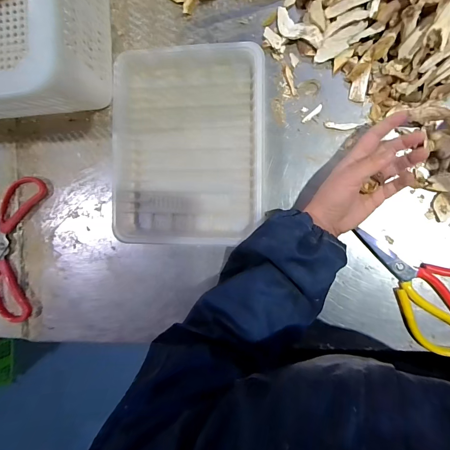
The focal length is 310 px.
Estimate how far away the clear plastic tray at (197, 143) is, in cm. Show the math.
Opposite edges: (187, 45), (187, 244)
True size ≈ 27.3 cm
Size in pixels = 244 − 45 = 199 px
Distance = focal length × true size ÷ size in pixels = 310 × 27.3 ÷ 199 = 42.5 cm
